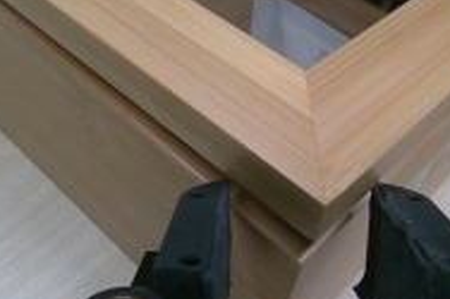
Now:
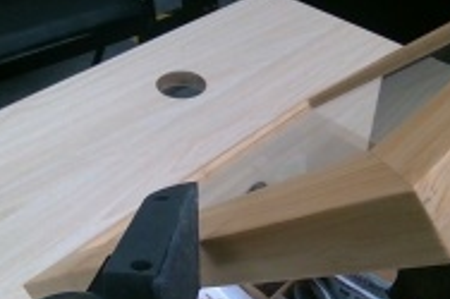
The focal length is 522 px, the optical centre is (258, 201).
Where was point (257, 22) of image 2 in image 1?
out of view
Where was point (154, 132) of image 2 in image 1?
out of view
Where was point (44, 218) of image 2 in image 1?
out of view
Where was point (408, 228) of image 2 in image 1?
on the gripper
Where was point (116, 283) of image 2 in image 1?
on the gripper
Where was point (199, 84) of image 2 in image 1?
out of view
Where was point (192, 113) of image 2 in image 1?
out of view
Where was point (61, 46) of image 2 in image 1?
out of view
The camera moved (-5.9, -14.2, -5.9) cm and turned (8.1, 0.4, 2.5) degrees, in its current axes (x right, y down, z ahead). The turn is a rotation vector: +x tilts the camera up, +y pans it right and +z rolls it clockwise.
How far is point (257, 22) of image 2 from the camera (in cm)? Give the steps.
Match in image 1: out of view, so can't triangulate
Depth ≈ 62.8 cm
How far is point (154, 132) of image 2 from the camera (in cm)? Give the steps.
Match in image 1: out of view, so can't triangulate
Depth ≈ 46.4 cm
